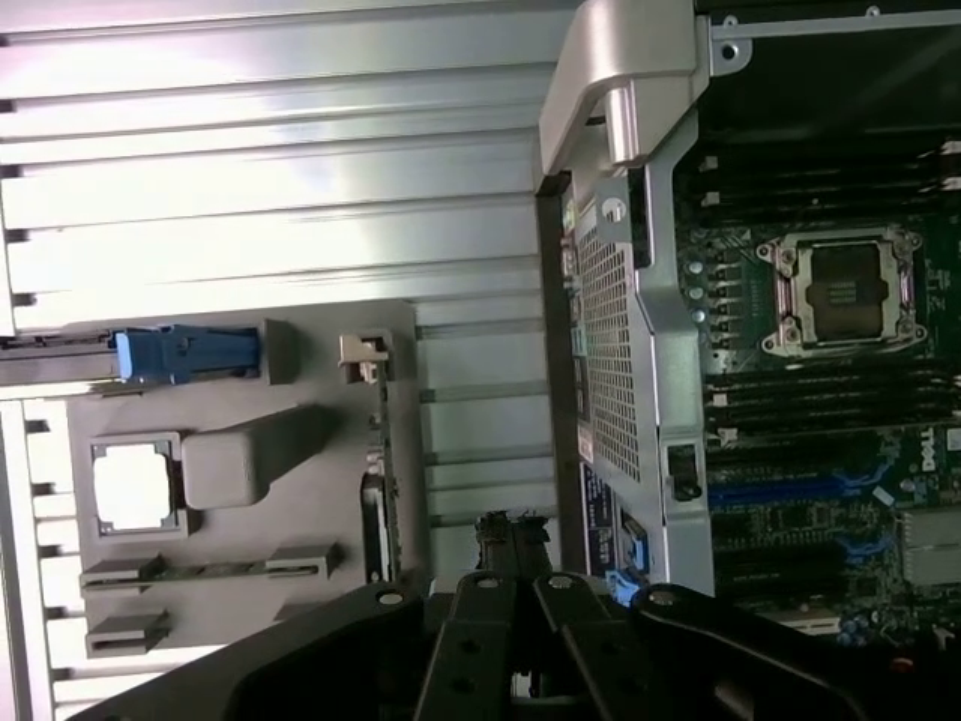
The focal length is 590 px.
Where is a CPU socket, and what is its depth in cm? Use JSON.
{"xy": [843, 281], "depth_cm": 34.9}
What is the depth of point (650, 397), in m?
0.209
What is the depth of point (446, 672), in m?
0.077
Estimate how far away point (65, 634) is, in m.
0.373
